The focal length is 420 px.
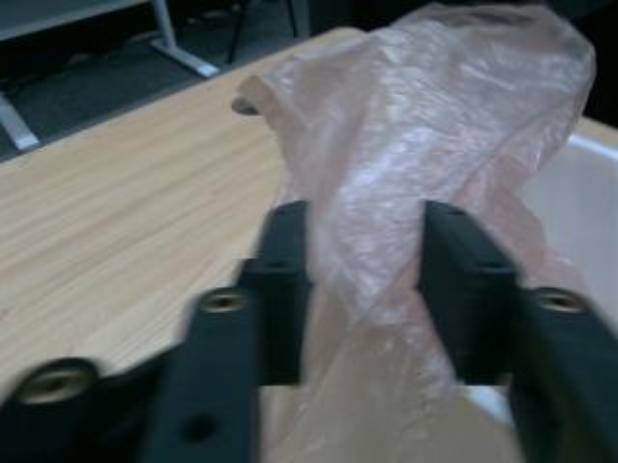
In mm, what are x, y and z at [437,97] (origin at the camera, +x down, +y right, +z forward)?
(-45, 43, 139)

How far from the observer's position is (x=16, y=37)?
1.729m

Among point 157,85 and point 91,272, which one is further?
point 157,85

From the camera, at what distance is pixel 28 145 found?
1.505m

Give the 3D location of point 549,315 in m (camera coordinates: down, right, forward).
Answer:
(0.014, 0.041, 0.068)

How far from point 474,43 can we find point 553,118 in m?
0.040

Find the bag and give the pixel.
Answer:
(425, 124)

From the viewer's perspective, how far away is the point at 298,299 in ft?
0.264

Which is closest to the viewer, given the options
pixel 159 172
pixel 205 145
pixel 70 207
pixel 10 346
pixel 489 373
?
pixel 489 373

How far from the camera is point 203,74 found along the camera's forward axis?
1835 millimetres

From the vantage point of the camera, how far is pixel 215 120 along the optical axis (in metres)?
0.467

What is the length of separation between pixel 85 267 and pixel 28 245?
0.192 ft

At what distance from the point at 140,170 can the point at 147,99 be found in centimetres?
147.6

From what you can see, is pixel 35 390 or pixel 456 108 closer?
pixel 35 390

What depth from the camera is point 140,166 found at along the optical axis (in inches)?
16.19

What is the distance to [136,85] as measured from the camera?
1.801 metres

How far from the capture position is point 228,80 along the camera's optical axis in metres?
0.530

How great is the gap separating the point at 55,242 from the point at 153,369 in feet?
1.085
